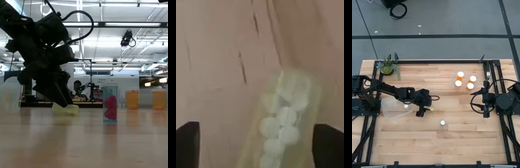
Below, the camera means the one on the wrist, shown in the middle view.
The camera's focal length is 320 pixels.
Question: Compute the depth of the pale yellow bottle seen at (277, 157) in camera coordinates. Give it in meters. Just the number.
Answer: 0.127

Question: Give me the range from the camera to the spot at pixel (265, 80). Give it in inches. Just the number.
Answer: 5.4

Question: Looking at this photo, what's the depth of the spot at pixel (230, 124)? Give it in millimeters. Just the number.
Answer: 130

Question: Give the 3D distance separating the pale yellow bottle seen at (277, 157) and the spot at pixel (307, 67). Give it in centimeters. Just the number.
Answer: 4.0

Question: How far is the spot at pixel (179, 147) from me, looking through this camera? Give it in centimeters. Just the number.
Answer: 8.2

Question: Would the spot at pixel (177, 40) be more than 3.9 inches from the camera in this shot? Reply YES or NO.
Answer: YES

